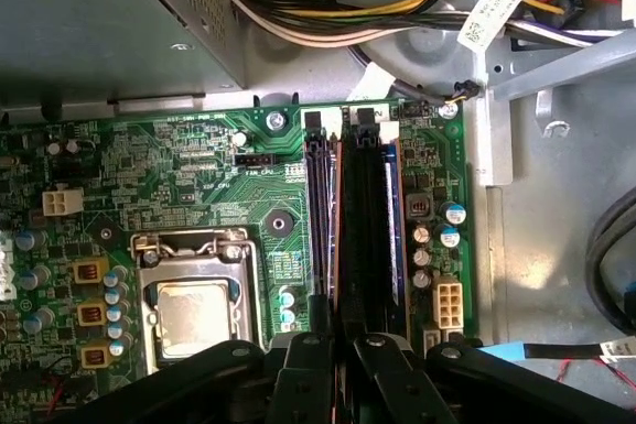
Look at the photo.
<question>Does the white power connector come in narrower than 25 millimetres? Format: JSON</question>
<answer>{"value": true}</answer>
<question>To place the processor at the white power connector, which direction across the image would it travel, left or right? Format: JSON</question>
<answer>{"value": "right"}</answer>
<question>The processor stays where it is. Does the green motherboard at pixel (169,162) need to move up or down in the image to get there? Format: JSON</question>
<answer>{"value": "down"}</answer>
<question>Taking the white power connector as the fixed target, in which direction, right or left, must the green motherboard at pixel (169,162) travel within the frame? Format: JSON</question>
<answer>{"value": "right"}</answer>
<question>In the displayed image, does the white power connector lie down or up relative to the green motherboard at pixel (169,162)? Format: JSON</question>
<answer>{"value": "down"}</answer>
